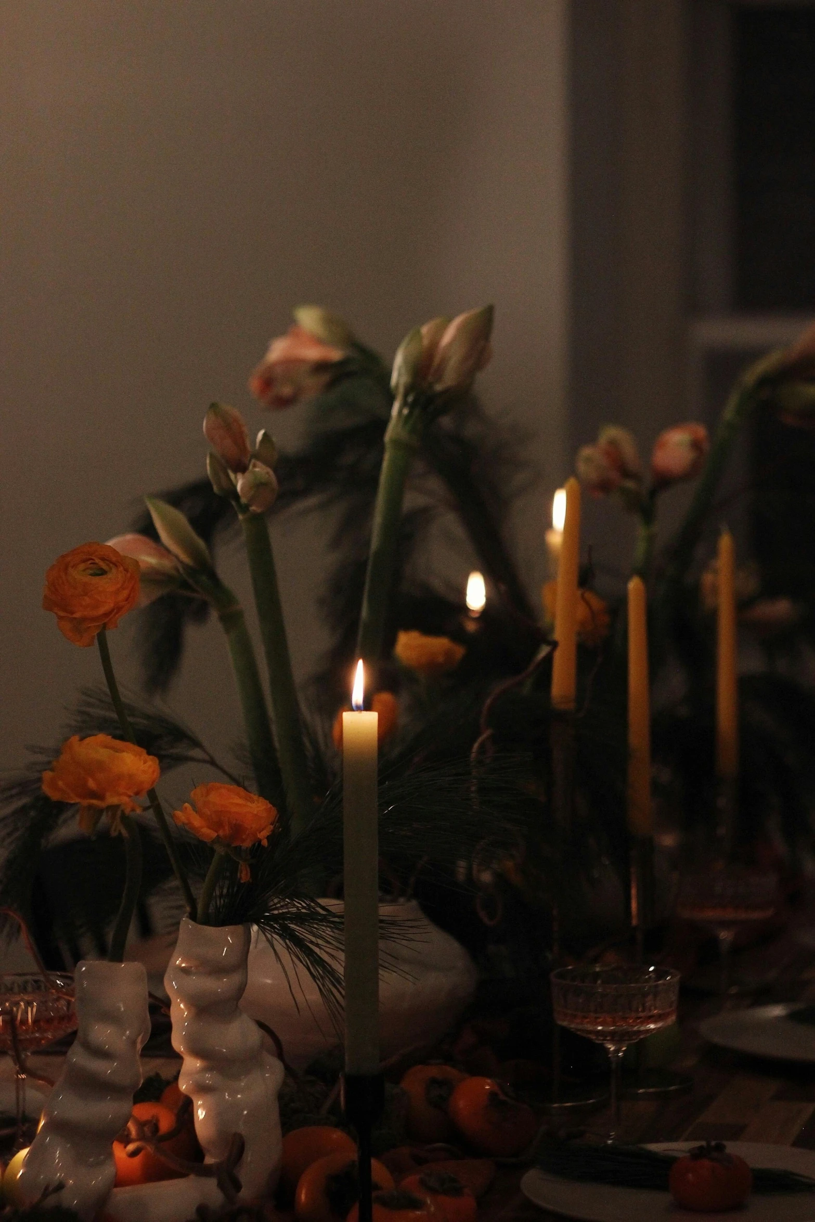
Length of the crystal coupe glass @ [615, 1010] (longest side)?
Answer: close to 13 centimetres
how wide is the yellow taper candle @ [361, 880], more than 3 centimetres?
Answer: no
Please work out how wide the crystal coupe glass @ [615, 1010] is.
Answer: Roughly 9 centimetres.
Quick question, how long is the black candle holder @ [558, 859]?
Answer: I make the black candle holder @ [558, 859] about 33 centimetres.
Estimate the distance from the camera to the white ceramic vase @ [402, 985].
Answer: 176 centimetres or so.
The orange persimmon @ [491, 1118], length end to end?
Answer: It measures roughly 7 centimetres.
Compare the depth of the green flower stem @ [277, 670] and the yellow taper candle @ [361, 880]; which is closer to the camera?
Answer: The yellow taper candle is closest.
